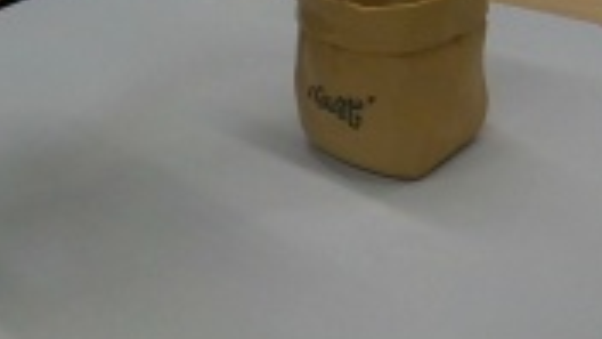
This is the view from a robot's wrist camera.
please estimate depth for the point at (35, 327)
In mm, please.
273 mm
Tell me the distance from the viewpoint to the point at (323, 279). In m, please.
0.275 m
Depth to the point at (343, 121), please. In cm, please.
31.5 cm
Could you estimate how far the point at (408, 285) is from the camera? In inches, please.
10.4 in
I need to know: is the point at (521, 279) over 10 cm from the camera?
yes
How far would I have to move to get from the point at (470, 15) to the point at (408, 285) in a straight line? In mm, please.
107 mm
